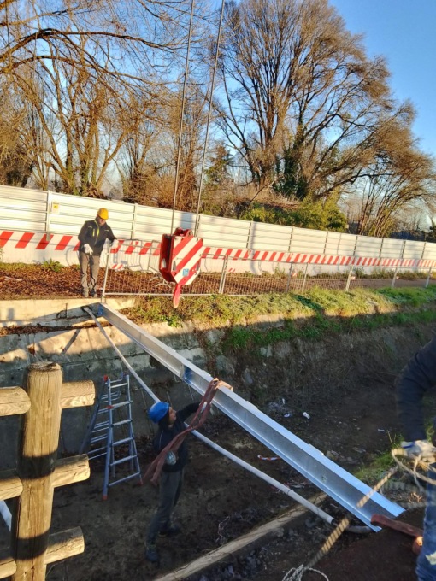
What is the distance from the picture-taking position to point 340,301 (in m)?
10.3

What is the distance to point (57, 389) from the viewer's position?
197cm

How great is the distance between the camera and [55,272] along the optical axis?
8.87 meters

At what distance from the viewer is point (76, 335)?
614 centimetres

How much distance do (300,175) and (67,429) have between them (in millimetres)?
22359

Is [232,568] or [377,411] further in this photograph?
[377,411]

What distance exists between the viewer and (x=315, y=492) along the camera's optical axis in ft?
16.2

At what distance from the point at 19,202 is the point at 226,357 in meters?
6.27

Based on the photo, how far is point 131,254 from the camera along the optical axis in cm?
952

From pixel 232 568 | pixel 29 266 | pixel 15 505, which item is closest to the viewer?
pixel 15 505

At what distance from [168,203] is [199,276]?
651 cm

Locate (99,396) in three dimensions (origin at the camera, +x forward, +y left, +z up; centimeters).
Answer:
(564, 177, -158)

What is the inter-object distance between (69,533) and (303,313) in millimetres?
7590

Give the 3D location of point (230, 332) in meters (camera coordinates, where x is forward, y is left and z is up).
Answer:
(7.74, -0.25, -0.87)

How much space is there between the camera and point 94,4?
726 centimetres

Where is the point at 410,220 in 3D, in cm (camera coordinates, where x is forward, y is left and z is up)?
(3450, -1763, 637)

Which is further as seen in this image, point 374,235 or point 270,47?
point 374,235

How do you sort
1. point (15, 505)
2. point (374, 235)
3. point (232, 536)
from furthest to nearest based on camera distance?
point (374, 235), point (232, 536), point (15, 505)

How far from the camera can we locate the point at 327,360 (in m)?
8.88

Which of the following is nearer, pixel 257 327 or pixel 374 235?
pixel 257 327

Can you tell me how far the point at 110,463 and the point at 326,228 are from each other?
17776mm

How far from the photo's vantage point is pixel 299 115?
24531 mm

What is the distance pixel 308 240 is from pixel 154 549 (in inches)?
546
